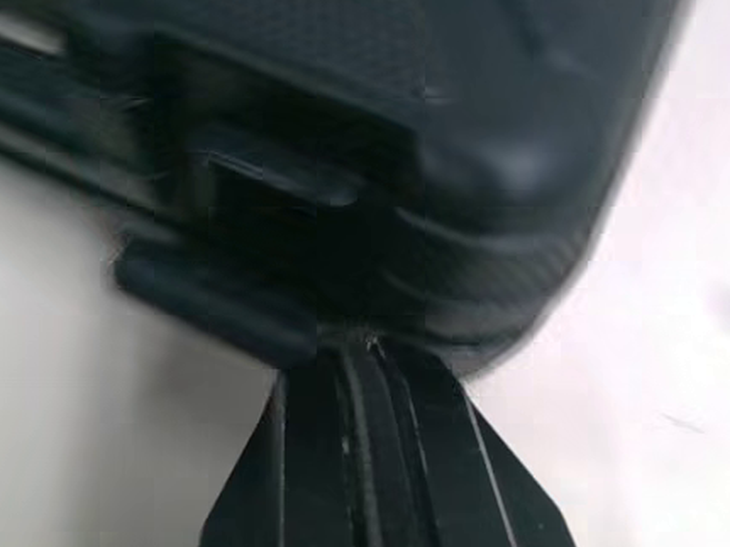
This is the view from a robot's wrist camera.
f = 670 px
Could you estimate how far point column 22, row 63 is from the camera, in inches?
roughly 3.4 in
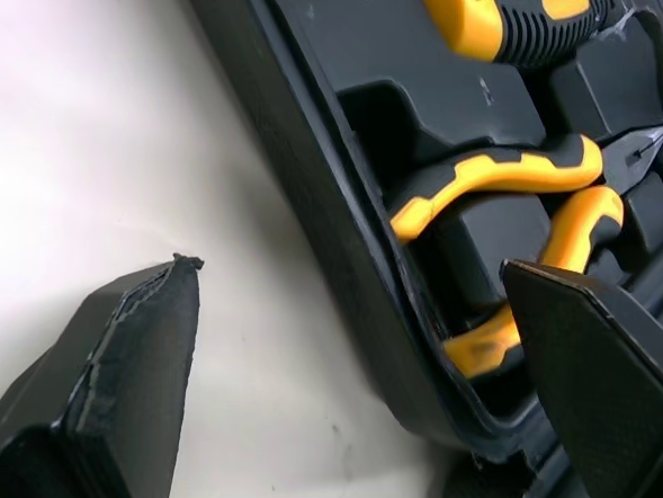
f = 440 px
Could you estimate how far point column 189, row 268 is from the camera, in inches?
roughly 3.7 in
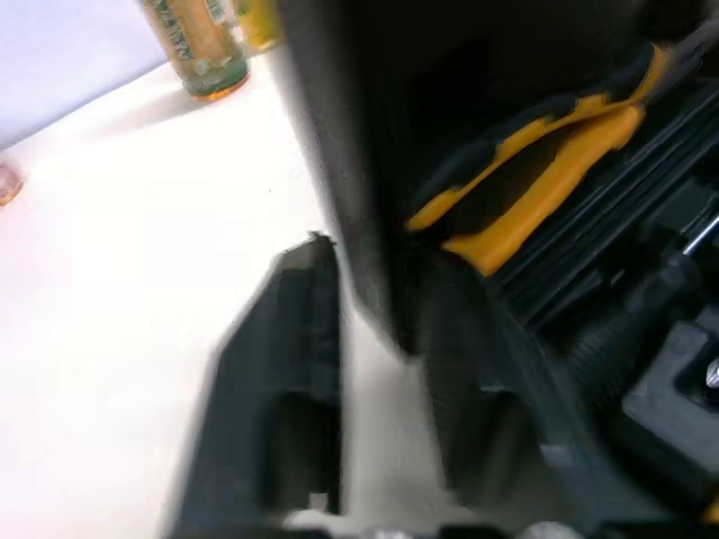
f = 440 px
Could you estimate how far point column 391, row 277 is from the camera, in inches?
roughly 3.4 in
